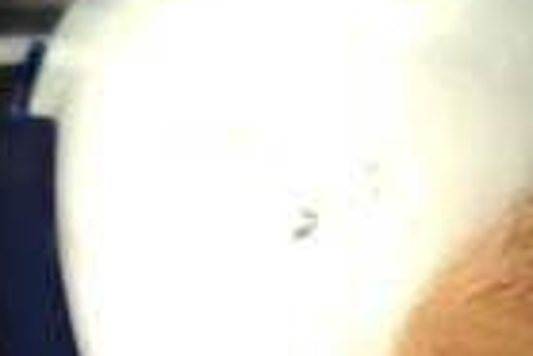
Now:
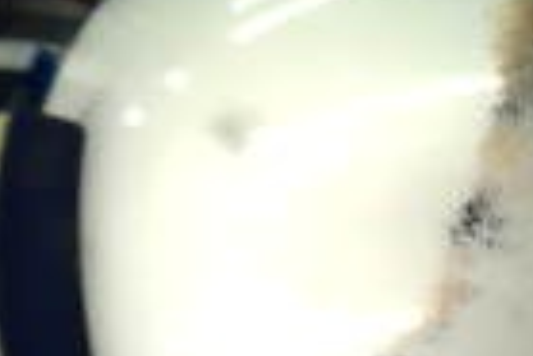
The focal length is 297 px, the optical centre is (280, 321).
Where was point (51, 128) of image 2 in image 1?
[25, 127]
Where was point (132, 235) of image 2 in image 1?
[95, 224]
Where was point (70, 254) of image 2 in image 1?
[51, 244]
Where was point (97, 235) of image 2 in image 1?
[71, 225]
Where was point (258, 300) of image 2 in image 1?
[186, 282]
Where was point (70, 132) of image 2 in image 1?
[45, 128]
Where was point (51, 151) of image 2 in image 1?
[26, 149]
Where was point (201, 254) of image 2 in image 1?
[143, 240]
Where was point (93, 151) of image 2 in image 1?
[65, 145]
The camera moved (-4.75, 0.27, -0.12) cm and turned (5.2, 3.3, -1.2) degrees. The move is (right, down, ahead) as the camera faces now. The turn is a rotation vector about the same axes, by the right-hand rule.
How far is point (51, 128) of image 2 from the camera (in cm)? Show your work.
In image 1: (25, 127)
Lens distortion: too large to triangulate
Estimated depth ≈ 21.2 cm
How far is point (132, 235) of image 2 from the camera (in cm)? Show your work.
In image 1: (95, 224)
Lens distortion: too large to triangulate
Estimated depth ≈ 21.0 cm
